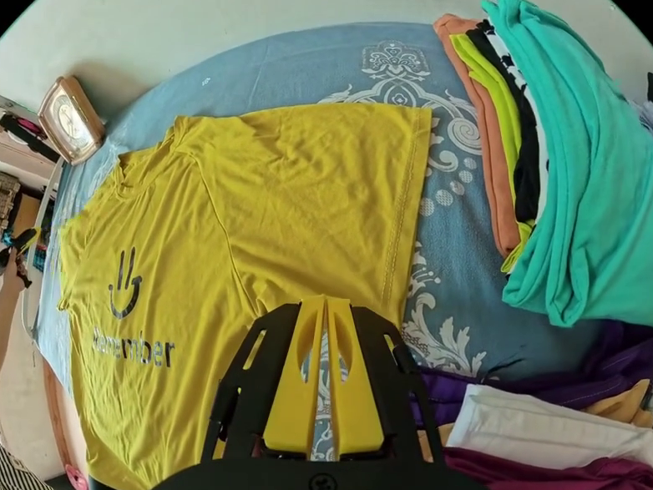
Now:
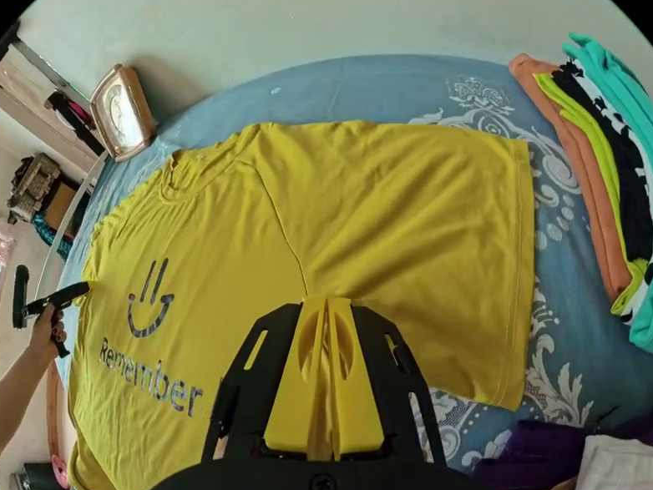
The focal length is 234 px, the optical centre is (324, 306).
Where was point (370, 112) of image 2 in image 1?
[285, 96]
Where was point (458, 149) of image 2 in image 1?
[359, 125]
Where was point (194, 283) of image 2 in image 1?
[157, 269]
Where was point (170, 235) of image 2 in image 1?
[132, 229]
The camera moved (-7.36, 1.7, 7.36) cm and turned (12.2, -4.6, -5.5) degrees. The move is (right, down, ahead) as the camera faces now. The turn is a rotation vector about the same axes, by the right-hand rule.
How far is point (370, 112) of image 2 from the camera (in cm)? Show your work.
Match in image 1: (285, 96)
Lens distortion: too large to triangulate
Estimated depth ≈ 28.0 cm
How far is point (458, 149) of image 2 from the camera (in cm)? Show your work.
Match in image 1: (359, 125)
Lens distortion: too large to triangulate
Estimated depth ≈ 22.0 cm
